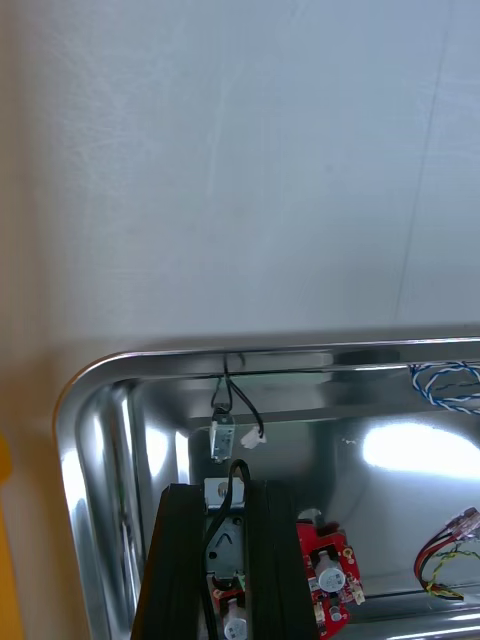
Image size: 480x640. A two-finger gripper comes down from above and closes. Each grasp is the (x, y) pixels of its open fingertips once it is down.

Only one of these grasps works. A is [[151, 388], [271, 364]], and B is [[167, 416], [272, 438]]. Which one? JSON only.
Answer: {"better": "B", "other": "misses"}

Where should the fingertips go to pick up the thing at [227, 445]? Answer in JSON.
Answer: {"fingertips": [[189, 439], [251, 438]]}

